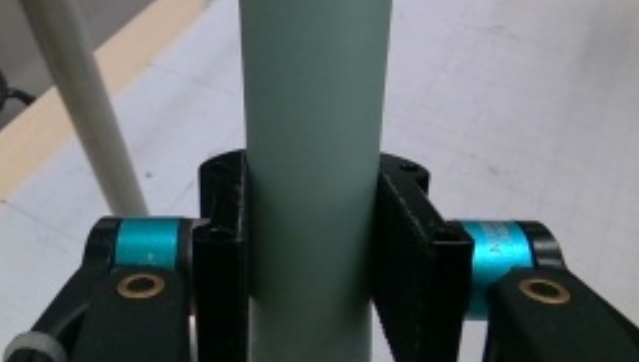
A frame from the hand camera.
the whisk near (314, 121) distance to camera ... 0.087 m
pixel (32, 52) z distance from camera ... 1.565 m
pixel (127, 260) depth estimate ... 0.077 m
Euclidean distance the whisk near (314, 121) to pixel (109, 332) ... 0.044 m
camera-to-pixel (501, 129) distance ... 0.501 m
